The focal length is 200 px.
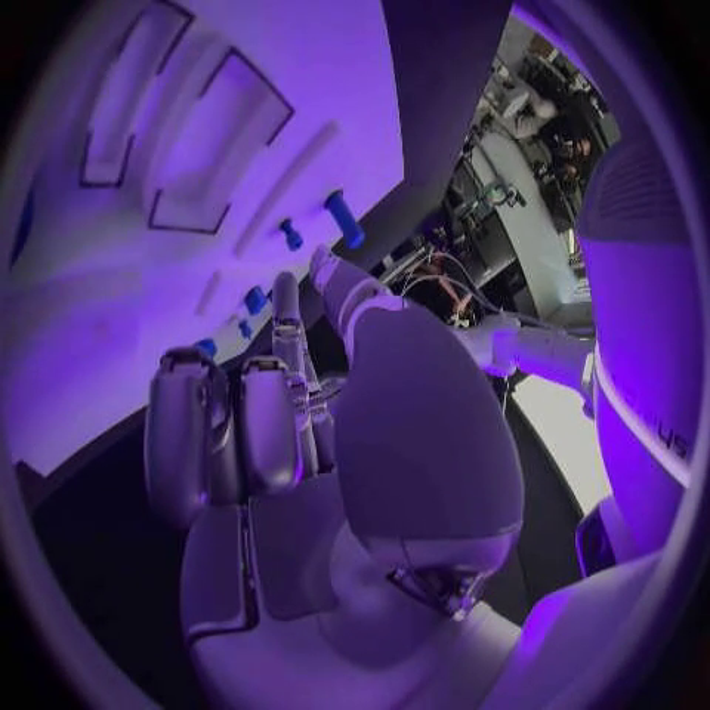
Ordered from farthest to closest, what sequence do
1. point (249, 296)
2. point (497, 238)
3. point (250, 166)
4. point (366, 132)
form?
point (497, 238)
point (249, 296)
point (366, 132)
point (250, 166)

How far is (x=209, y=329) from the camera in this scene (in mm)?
200

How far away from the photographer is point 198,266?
4.65 inches

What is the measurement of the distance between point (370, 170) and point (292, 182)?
0.316 ft

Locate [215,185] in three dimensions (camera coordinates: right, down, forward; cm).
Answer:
(-6.4, -6.3, 6.8)

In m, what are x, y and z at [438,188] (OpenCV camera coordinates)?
(0.188, -0.283, 0.348)

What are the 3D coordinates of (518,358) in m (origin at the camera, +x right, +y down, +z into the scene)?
(0.388, 0.010, 0.367)

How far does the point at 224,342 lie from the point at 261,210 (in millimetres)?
203

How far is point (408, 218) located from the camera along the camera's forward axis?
1.342 feet

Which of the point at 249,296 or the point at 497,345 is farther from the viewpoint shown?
the point at 497,345

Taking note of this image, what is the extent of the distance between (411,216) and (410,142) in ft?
0.915

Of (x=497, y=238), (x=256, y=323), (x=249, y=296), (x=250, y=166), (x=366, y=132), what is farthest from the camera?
(x=497, y=238)

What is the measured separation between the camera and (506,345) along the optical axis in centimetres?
37.5

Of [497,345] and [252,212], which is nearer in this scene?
[252,212]

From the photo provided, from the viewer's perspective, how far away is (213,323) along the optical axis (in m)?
0.197

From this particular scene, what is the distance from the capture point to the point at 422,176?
257 mm

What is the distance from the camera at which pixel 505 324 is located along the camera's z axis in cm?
38.4

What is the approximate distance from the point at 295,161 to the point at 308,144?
0.013 m

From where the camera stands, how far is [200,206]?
69mm

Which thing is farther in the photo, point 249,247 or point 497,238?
point 497,238

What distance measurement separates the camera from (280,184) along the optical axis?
0.374ft

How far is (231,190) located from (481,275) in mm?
1554

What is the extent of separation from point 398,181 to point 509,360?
0.393 meters
